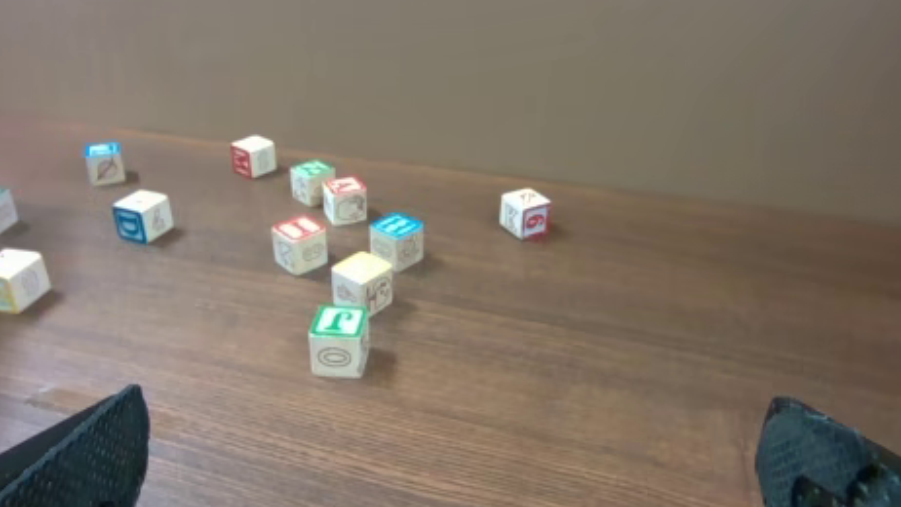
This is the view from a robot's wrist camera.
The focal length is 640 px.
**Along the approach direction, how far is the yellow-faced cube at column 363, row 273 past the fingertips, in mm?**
About 284 mm, forward only.

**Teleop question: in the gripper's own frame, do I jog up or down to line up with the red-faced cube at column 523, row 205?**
Move down.

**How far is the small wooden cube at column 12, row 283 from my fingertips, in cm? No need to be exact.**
Something like 42 cm.

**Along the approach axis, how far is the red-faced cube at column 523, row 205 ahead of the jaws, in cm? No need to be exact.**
It's 40 cm.

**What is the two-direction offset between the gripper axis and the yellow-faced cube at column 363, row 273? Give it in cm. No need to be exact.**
You'd move 6 cm left and 15 cm down.

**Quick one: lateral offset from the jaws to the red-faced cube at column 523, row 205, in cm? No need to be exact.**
5 cm right.

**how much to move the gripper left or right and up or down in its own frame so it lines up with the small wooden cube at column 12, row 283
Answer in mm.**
Shift 285 mm left and 148 mm down.

